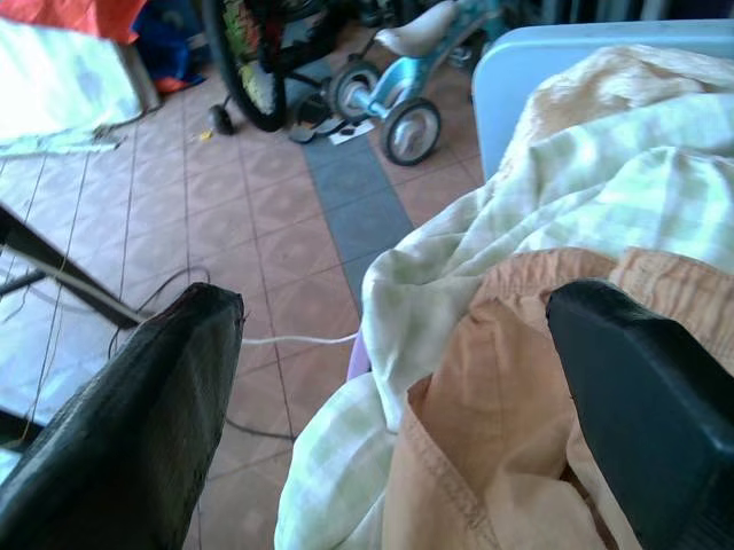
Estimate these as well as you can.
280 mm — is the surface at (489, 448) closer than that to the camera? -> yes
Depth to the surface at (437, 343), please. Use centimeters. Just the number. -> 21.5
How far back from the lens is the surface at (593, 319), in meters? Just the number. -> 0.082
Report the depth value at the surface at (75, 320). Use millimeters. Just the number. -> 1152
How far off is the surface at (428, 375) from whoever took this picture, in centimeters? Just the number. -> 20.7
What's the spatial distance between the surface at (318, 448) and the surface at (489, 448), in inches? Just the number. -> 3.0
